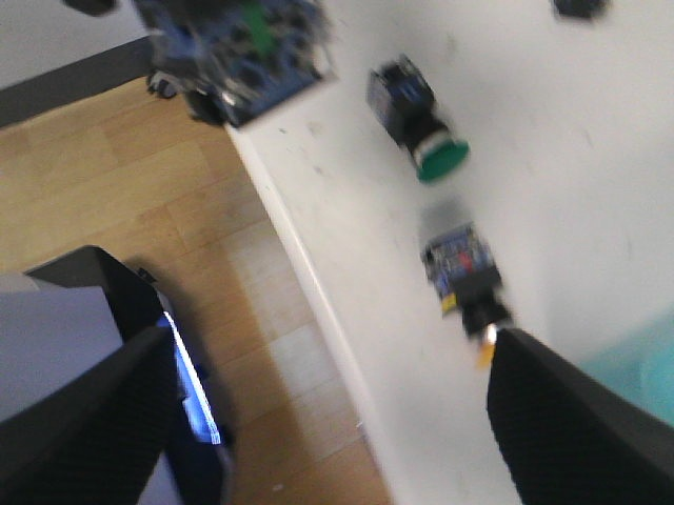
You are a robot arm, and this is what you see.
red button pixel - not in view
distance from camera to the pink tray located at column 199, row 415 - not in the image
